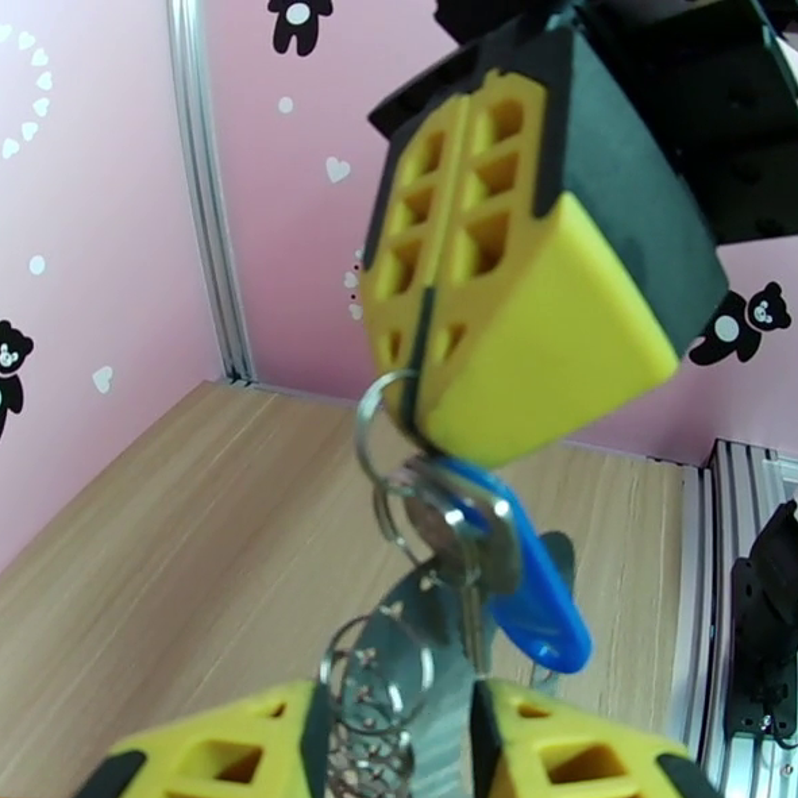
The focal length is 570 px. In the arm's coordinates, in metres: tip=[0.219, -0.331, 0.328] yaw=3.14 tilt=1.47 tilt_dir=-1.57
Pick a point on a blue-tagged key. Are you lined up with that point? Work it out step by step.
Blue-tagged key: pixel (534, 600)
Going straight down, the gripper lands at: (412, 710)
Error right in the image ≈ 0.021 m
Error up in the image ≈ 0.009 m
Image right, in the arm's axes = (cos(yaw), sin(yaw)) = (cos(3.14), sin(3.14)) = (-1.000, 0.002)
Image up, in the arm's axes = (-sin(yaw), cos(yaw)) = (-0.002, -1.000)
Move = error right × image right + error up × image up = 0.021 × (-1.000, 0.002) + 0.009 × (-0.002, -1.000) = (-0.021, -0.009) m
Goal = tip + move = (0.219, -0.331) + (-0.021, -0.009) = (0.198, -0.340) m
Distance to move = √((-0.021)² + (-0.009)²) = 0.023 m
Lined up (within 0.02 m)? 0.023 ≥ 0.02, so no
